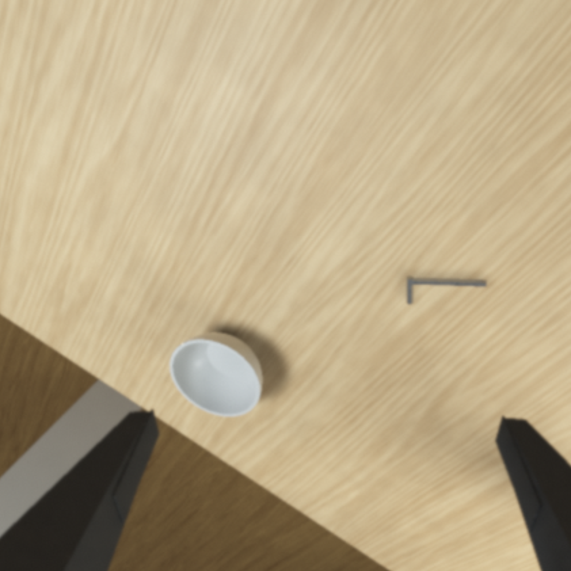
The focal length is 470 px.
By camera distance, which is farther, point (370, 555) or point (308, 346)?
point (370, 555)

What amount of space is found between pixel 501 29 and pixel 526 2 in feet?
0.07

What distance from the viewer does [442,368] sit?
0.44 metres

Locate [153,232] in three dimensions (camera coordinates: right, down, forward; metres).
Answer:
(-0.128, -0.052, 0.471)

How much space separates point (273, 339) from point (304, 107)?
0.761 feet

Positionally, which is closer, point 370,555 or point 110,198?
point 110,198

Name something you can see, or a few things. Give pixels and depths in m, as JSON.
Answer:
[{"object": "hex key", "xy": [437, 281], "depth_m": 0.395}, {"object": "bowl", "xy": [217, 373], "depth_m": 0.530}]

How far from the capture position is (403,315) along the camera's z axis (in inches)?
16.84

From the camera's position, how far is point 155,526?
2.48 m

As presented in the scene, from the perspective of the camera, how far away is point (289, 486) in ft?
1.97

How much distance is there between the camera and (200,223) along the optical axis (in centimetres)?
44.9

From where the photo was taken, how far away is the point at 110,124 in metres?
0.43

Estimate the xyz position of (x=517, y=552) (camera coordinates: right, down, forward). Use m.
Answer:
(0.276, 0.319, 0.532)

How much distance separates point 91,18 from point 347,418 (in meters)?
0.44

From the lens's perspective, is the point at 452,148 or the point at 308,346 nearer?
the point at 452,148

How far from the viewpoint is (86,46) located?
401 mm

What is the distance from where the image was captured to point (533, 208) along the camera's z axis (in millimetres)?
348

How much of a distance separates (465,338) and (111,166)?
36.4cm
